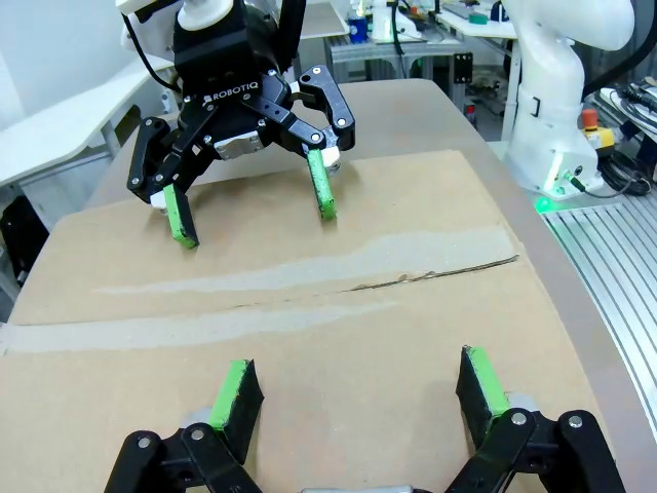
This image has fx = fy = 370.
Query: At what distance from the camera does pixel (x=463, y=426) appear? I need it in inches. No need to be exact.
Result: Estimated at 5 inches.
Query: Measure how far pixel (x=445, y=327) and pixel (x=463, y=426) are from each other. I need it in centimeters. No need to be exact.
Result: My estimate is 5 centimeters.
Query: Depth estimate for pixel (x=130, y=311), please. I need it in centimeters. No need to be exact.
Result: Depth: 19 centimeters.
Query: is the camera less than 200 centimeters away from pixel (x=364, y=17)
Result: Yes.
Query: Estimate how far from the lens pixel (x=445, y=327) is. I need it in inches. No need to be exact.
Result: Somewhere near 7 inches.
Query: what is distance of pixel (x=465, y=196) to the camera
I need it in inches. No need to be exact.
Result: Estimated at 9 inches.
